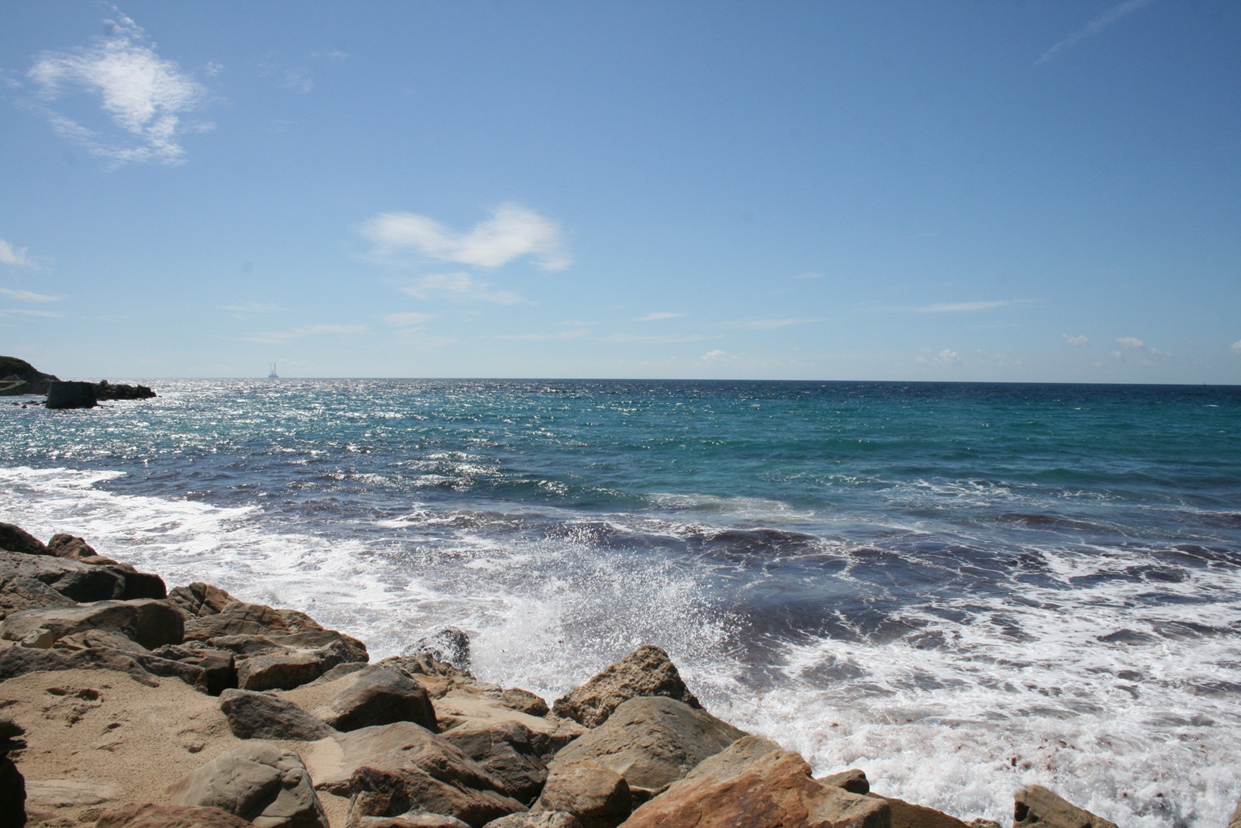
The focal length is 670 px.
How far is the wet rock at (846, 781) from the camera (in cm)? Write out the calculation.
Opposite edges: (819, 778), (869, 790)
True size ≈ 36.7 cm
Size in the image = √((869 - 819)² + (790 - 778)²) = 51 px
Distance = focal length · true size / size in the image = 670 · 36.7 / 51 = 482.1 cm
